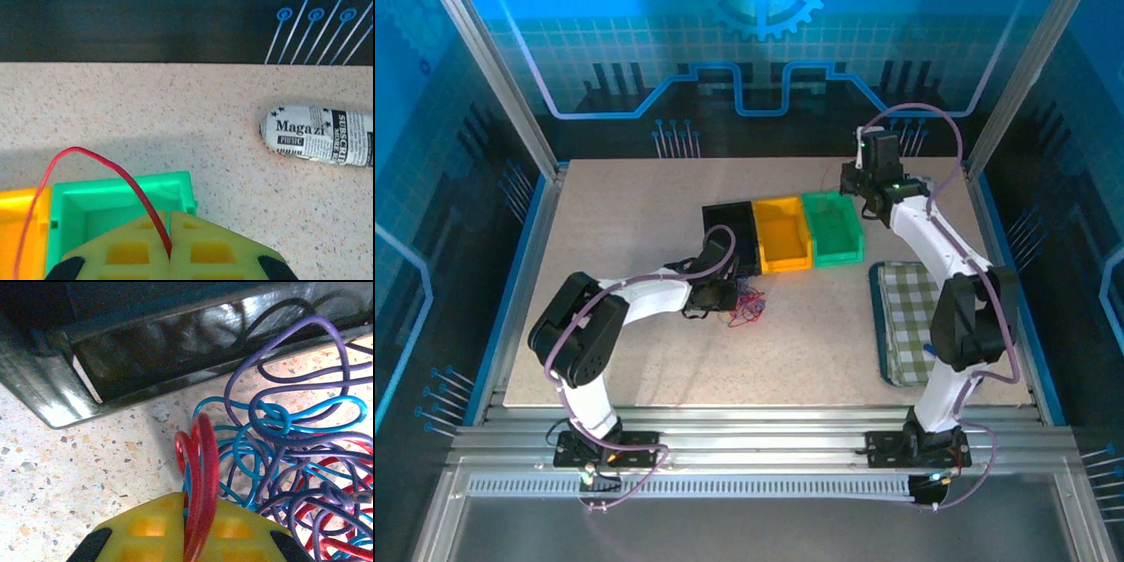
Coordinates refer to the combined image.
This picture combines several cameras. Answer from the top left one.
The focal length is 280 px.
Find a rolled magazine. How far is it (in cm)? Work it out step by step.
Position in the image: (329, 136)
Opposite edges: (324, 161), (330, 109)
Apparent size = sqrt((330 - 324)**2 + (161 - 109)**2) = 52 px
Physical size ~ 6.0 cm
Distance from the camera = focal length * physical size / apparent size = 280 * 6.0 / 52 = 32.3 cm
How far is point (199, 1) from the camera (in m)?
0.32
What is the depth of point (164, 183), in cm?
24.0
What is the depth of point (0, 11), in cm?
33.9
